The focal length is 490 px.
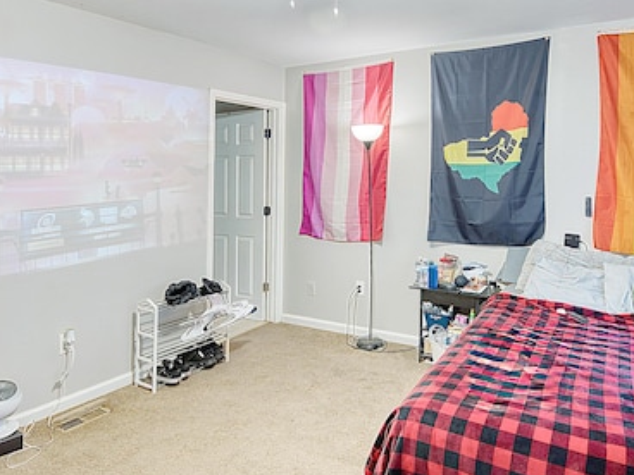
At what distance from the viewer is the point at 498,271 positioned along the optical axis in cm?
355

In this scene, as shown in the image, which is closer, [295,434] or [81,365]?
[295,434]

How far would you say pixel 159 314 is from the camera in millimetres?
3544

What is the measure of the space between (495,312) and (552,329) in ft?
1.04

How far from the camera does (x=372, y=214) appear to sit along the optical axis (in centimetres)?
403

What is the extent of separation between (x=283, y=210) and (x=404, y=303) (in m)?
1.44

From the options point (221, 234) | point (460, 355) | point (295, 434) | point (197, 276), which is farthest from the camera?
point (221, 234)

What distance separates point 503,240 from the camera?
3.48 metres

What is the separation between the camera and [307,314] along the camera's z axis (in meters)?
4.57

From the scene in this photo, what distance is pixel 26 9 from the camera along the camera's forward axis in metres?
2.78

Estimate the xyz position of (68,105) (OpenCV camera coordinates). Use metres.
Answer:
(-1.47, -0.80, 3.00)

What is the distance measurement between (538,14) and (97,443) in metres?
3.51

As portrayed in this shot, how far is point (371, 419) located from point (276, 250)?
2119 mm

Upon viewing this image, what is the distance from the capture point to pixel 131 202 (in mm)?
3396

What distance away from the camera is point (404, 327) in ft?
13.2

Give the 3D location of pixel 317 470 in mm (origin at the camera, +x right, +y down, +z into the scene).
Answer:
(17, 1090, 2393)

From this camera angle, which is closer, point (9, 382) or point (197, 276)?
point (9, 382)

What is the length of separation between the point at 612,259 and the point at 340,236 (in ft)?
6.94

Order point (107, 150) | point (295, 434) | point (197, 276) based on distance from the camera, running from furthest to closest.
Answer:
point (197, 276) → point (107, 150) → point (295, 434)

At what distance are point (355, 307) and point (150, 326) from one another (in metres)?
1.66

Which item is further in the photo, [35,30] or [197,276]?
[197,276]

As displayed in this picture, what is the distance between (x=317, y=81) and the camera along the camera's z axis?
4.25m

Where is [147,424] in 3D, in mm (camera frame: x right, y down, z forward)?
(-930, 1030, 2901)
